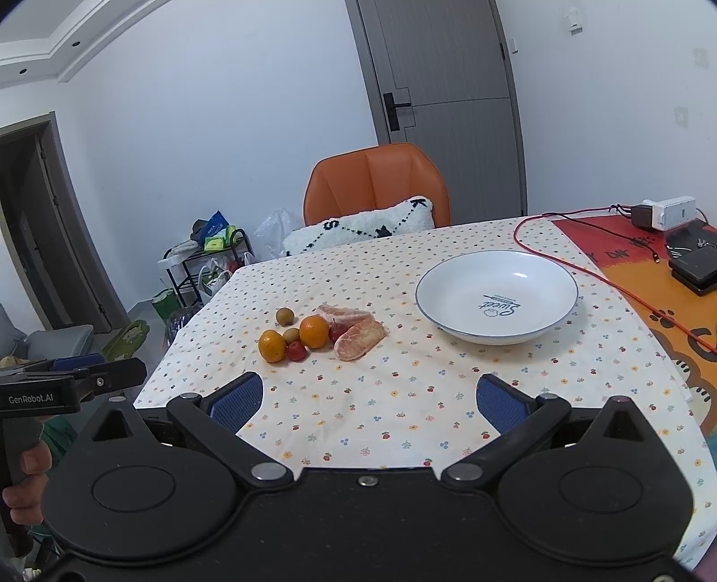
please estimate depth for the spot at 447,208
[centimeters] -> 103.6 cm
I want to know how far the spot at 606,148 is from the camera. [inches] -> 36.4 in
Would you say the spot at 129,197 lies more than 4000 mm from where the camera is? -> nope
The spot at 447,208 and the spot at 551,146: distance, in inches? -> 35.2 in
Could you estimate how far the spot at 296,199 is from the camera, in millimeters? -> 2075 mm
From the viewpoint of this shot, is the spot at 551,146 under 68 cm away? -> nope
